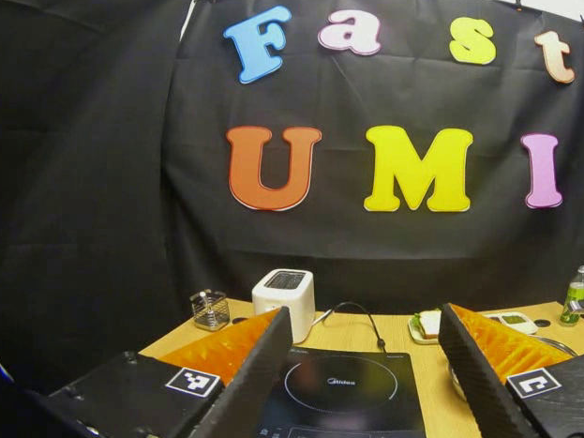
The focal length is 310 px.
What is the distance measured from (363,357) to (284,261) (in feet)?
1.48

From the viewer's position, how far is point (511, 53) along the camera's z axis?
0.70 metres

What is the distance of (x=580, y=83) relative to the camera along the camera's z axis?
0.61 m

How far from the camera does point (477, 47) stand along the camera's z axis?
73.7cm

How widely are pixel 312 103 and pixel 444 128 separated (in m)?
0.43

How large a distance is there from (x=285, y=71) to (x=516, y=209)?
36.37 inches

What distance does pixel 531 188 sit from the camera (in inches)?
28.39

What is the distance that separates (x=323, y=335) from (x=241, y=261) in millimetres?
388

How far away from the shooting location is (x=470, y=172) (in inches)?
31.03

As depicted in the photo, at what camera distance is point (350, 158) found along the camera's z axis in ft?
2.86

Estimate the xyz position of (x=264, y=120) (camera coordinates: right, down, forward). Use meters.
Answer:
(-0.099, -0.350, 0.913)

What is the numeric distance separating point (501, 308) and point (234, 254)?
0.90 m

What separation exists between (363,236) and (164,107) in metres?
0.81

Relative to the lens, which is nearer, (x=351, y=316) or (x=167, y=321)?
(x=351, y=316)

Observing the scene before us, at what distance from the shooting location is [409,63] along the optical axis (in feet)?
2.63

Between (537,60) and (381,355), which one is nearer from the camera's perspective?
(381,355)

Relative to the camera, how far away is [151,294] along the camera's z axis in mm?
880

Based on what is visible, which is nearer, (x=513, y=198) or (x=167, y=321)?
(x=513, y=198)

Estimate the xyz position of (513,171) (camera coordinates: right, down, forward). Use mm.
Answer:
(685, -156, 738)

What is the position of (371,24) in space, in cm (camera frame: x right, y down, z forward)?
(23.3, -76.5, 81.2)

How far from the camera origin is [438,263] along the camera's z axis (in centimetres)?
83.0
